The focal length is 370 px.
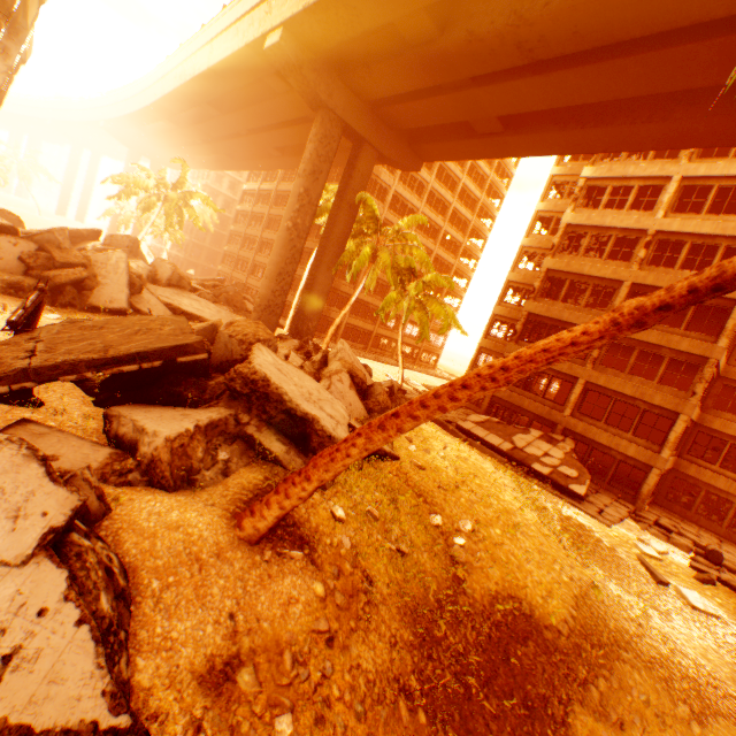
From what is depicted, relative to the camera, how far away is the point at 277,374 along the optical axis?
26.1 ft

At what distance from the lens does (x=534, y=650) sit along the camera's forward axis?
8.24 meters

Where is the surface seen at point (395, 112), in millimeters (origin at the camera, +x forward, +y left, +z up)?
(20812, -1528, 14471)

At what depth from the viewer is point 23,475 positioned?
11.6 feet

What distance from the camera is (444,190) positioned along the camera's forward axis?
44062mm

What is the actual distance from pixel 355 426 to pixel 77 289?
13.3 metres

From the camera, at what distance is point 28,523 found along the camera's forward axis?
3.38m

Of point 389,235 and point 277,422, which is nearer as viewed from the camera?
point 277,422

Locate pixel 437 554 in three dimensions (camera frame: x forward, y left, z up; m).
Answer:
(8.33, -1.57, -4.23)

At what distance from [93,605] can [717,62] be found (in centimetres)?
1969

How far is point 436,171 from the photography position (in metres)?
42.1

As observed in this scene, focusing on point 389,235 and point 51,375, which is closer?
point 51,375

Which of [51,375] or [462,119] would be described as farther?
[462,119]

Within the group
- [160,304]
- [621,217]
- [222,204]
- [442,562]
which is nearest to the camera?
[442,562]

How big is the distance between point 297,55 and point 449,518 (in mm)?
21769

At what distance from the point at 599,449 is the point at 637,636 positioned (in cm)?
1294

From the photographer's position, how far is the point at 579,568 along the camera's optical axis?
37.1 feet

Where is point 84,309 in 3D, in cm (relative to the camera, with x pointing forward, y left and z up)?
(1470, 1133, 232)

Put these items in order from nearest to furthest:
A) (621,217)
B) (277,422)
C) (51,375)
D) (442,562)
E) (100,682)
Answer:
(100,682) → (51,375) → (277,422) → (442,562) → (621,217)

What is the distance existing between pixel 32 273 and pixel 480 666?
726 inches

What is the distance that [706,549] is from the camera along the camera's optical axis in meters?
16.0

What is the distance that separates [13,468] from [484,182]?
55.0 meters

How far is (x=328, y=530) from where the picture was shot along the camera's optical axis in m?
6.51
